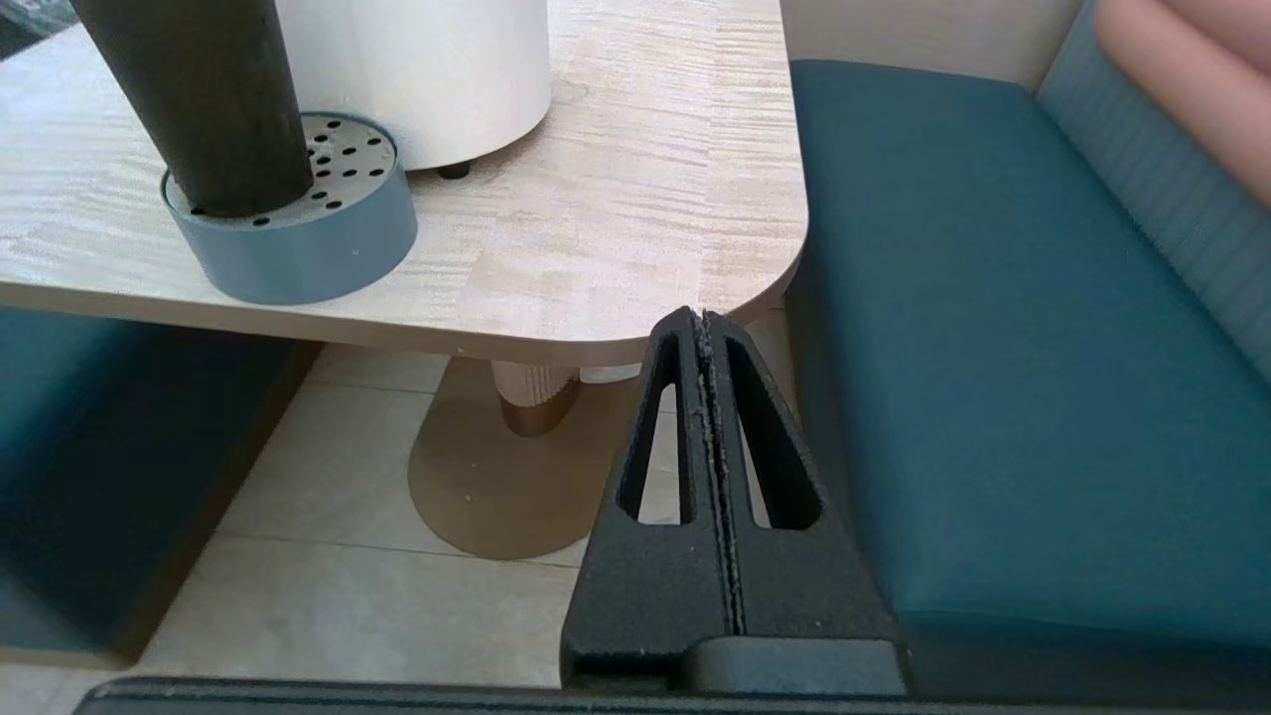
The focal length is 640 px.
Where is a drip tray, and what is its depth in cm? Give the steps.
Location: (299, 238)
Edges: (196, 258), (403, 171)
Apparent size = √((403 − 196)² + (258 − 171)²) = 225 px
Physical size ≈ 11.2 cm
Depth = focal length × physical size / apparent size = 640 × 11.2 / 225 = 31.9 cm
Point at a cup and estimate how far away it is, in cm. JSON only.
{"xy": [200, 99], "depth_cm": 27.1}
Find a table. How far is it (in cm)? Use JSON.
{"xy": [616, 218], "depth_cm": 39.8}
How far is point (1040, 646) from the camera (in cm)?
56.7
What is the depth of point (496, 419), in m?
1.145
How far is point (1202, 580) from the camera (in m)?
0.559
